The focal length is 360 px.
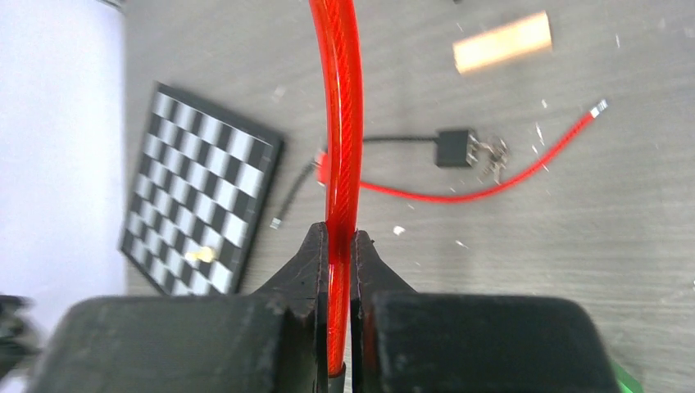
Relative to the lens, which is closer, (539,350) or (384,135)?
(539,350)

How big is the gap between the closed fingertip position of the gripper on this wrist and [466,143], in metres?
0.197

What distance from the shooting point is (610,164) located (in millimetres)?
263

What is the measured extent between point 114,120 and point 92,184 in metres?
0.147

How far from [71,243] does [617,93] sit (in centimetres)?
86.1

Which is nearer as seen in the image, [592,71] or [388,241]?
[592,71]

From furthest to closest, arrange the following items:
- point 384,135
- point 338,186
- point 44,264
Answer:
point 44,264 → point 384,135 → point 338,186

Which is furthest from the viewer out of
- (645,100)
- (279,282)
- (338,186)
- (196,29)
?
(196,29)

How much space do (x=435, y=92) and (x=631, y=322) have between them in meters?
0.244

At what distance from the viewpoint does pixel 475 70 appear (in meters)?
0.321

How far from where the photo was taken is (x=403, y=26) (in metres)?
0.362

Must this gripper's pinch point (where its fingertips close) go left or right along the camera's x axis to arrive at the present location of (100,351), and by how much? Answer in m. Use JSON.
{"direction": "left", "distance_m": 0.019}

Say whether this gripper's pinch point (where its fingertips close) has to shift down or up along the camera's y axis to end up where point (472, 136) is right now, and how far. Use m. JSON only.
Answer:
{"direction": "up", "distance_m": 0.071}

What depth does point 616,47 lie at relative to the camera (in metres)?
0.264

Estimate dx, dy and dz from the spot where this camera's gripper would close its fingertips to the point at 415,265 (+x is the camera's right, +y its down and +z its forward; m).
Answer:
(0.068, 0.050, 0.198)

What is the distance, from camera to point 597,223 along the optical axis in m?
0.267

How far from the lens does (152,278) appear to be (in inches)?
22.80

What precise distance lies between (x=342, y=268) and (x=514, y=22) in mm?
289

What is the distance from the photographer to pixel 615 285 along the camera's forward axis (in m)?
0.260

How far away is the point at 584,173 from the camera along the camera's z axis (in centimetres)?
27.3

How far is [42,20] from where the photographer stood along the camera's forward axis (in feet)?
2.193

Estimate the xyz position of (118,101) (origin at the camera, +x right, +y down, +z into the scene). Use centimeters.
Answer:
(-50.5, -21.1, 76.7)

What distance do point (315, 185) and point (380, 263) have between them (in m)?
0.322

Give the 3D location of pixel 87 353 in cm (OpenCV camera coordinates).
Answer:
(-2.3, 1.4, 3.1)

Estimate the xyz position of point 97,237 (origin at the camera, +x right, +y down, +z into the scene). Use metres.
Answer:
(-0.513, 0.080, 0.714)

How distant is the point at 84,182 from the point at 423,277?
710 mm

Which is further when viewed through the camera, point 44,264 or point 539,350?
point 44,264
